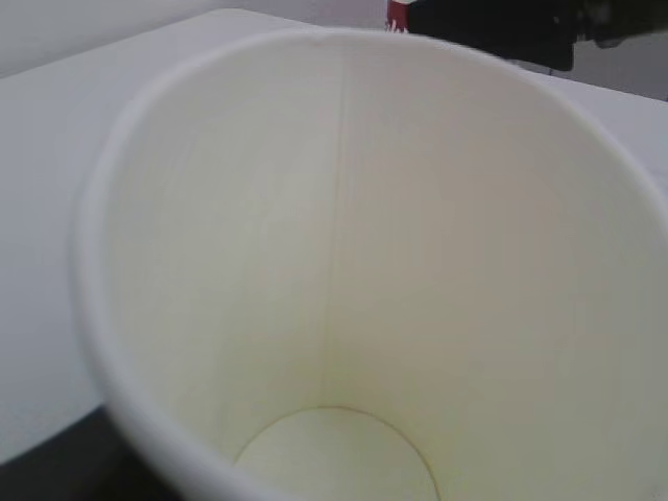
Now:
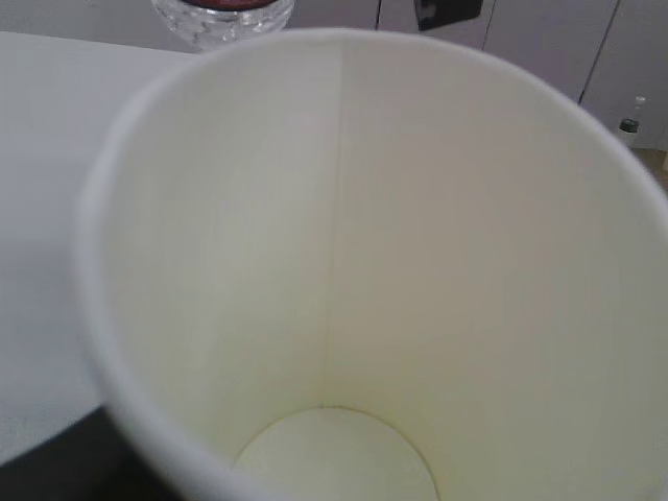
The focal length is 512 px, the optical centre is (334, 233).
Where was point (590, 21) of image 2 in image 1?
out of view
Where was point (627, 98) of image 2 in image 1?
out of view
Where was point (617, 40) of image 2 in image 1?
out of view
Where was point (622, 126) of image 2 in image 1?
out of view
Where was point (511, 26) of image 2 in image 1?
out of view
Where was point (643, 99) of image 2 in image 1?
out of view
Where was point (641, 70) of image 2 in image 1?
out of view
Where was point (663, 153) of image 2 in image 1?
out of view
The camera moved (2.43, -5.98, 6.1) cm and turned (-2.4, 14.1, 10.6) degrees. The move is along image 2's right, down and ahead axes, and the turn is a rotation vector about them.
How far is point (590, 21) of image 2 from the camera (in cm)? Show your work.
Same point in image 1: out of view, so can't triangulate
Depth ≈ 107.7 cm
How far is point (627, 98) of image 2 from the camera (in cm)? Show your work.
Same point in image 1: out of view, so can't triangulate
Depth ≈ 118.0 cm
